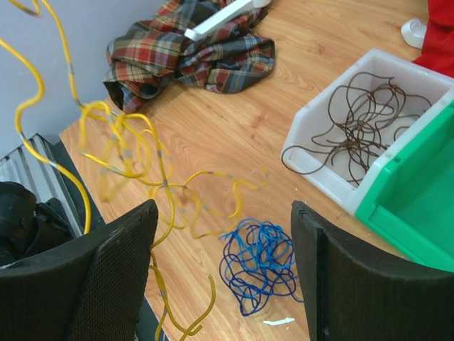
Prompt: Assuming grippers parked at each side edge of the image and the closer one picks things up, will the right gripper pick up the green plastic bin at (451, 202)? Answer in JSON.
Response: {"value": "yes"}

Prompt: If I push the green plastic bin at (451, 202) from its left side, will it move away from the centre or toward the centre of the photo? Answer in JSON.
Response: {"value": "away from the centre"}

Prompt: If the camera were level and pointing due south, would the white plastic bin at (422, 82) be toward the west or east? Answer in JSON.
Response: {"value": "west"}

